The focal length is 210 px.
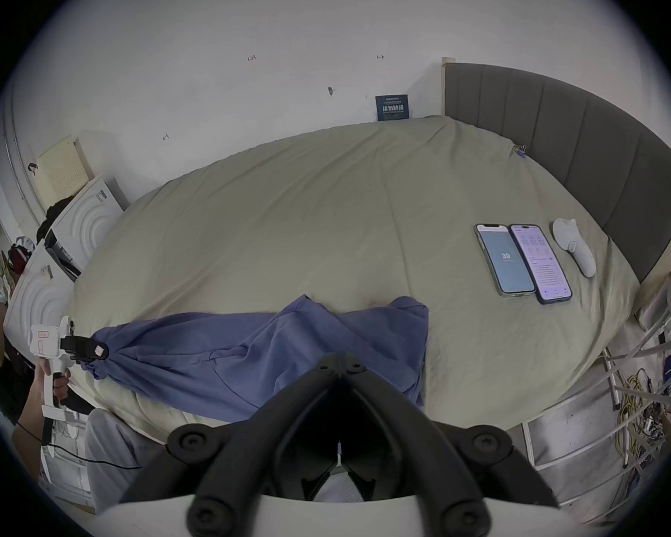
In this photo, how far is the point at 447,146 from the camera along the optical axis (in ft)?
1.680

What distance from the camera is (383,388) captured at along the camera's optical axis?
0.073 metres

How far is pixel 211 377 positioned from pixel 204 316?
0.107 meters

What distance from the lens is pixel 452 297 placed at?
10.08 inches

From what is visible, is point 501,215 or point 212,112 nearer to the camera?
point 501,215

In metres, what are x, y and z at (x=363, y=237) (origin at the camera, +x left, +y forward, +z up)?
(-0.047, 0.351, 0.052)

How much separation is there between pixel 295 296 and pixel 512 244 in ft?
1.211

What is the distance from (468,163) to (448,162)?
58 mm

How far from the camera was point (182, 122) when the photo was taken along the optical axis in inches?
31.71

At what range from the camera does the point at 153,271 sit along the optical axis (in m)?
0.401

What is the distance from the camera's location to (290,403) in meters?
0.066

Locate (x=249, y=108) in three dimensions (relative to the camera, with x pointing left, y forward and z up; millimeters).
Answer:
(453, 843, 820)

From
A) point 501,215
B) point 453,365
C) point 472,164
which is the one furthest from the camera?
point 472,164

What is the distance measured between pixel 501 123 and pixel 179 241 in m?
1.063

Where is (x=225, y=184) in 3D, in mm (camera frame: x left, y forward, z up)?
(370, 617, 279)

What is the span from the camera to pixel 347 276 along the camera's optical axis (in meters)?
0.307

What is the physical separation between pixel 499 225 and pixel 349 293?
1.000 ft

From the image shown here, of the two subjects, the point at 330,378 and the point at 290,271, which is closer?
the point at 330,378

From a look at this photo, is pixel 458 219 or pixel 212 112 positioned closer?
pixel 458 219

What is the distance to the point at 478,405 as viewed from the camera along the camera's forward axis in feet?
0.545

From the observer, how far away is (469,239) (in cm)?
30.9

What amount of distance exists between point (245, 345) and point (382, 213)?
31.5 cm

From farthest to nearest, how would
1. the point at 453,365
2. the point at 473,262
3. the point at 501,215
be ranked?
the point at 501,215, the point at 473,262, the point at 453,365
